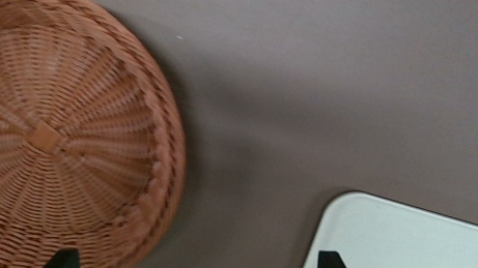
How much lateral travel brings the tool tip in line with the round reddish-brown woven basket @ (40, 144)? Use a full sentence. The left/right displacement of the round reddish-brown woven basket relative to the tool tip is 18.0 cm to the left.
Robot, how far forward along the approach axis is the round reddish-brown woven basket from your fingertips? Use a full sentence. The forward offset of the round reddish-brown woven basket from the gripper's fingertips along the tool axis is 24.5 cm.
